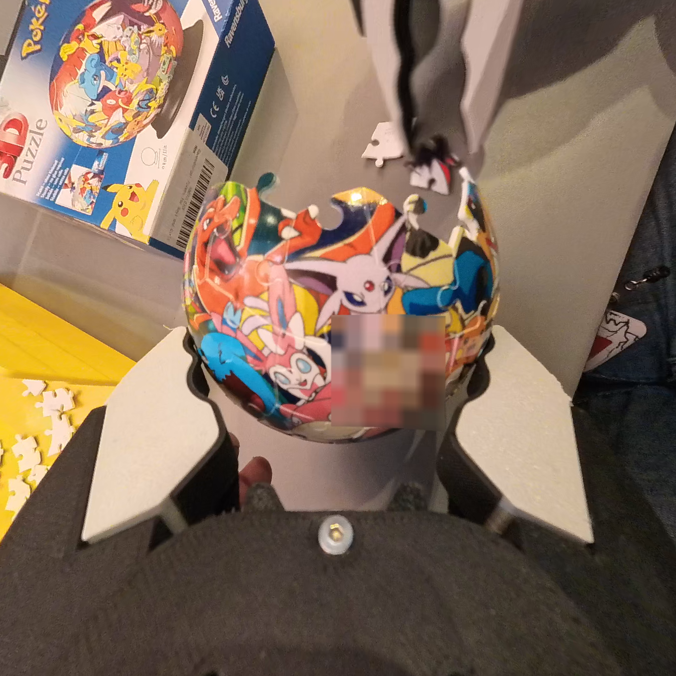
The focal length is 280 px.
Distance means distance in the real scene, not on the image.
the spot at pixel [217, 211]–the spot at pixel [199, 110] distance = 17.7 cm
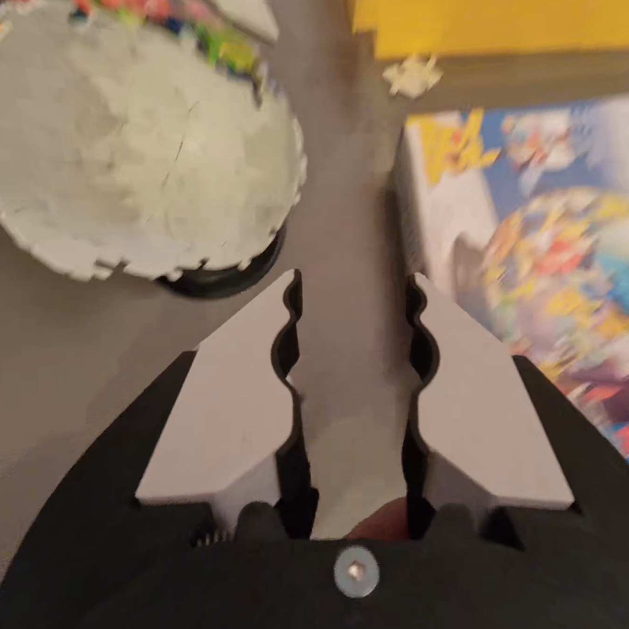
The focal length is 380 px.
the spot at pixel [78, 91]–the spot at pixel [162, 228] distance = 7.3 cm
